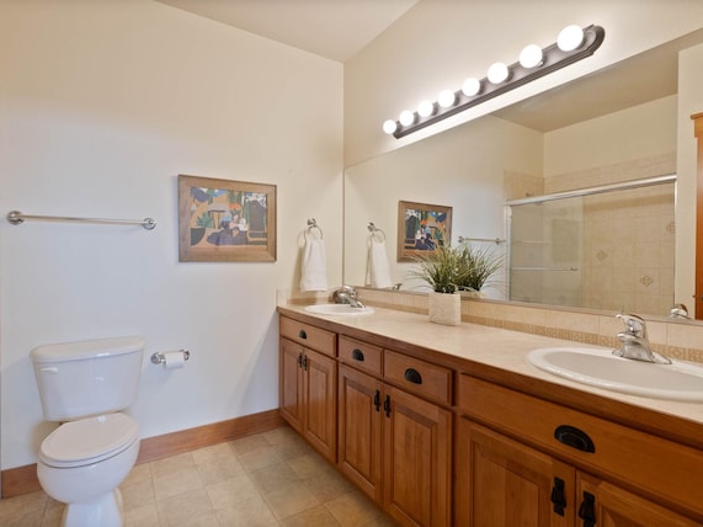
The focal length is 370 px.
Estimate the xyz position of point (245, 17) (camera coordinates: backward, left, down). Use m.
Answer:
(-2.20, 0.63, -1.46)

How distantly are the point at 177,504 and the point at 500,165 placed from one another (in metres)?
2.20

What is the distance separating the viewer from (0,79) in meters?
1.72

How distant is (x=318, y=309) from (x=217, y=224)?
31.4 inches

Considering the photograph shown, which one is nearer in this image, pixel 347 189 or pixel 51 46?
pixel 51 46

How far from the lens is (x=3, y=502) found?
5.58ft

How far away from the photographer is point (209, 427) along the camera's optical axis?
2.24m

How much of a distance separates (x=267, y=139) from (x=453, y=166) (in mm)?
1200

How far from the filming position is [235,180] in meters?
2.29

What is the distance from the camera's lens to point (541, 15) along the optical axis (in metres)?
1.53

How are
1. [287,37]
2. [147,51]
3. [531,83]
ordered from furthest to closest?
[287,37]
[147,51]
[531,83]

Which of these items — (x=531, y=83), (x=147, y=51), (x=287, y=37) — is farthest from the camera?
(x=287, y=37)

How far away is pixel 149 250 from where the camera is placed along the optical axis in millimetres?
2040

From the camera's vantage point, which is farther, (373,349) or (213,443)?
(213,443)

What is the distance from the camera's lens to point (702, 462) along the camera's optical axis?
0.72 meters

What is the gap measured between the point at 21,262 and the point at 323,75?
2.12 metres

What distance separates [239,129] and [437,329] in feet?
5.58

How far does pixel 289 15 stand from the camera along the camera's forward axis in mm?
2186

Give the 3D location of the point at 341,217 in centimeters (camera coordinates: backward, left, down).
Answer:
(-274, 7, -34)

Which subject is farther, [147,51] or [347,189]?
[347,189]

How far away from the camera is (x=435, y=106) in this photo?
2.01 metres

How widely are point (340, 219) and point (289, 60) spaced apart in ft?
3.68

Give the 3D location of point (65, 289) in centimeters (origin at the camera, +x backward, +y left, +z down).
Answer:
(-184, 143, 13)
